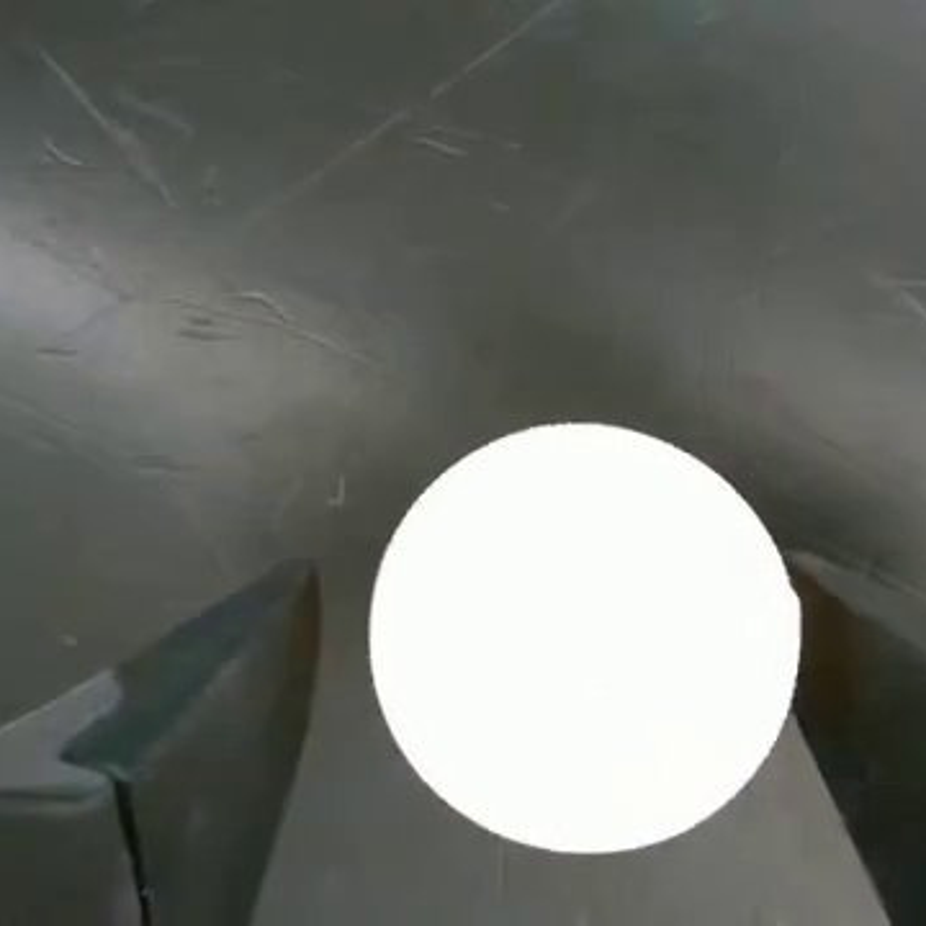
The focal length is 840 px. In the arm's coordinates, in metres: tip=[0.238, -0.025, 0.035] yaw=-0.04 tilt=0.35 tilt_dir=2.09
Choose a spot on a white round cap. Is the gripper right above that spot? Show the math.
White round cap: pixel (585, 639)
Where the gripper would land: (562, 601)
Gap right in the picture ≈ 0.004 m
Gap up in the picture ≈ 0.000 m
Picture right, in the arm's axes = (cos(yaw), sin(yaw)) = (cos(-0.04), sin(-0.04)) = (0.999, -0.040)
Picture up, in the arm's axes = (-sin(yaw), cos(yaw)) = (0.040, 0.999)
Move = gap right × picture right + gap up × picture up = 0.004 × (0.999, -0.040) + 0.000 × (0.040, 0.999) = (0.004, 0.000) m
Goal = tip + move = (0.238, -0.025) + (0.004, 0.000) = (0.242, -0.025) m
Distance to move = √(0.004² + 0.000²) = 0.004 m
Lined up (within 0.02 m)? 0.004 < 0.02, so yes
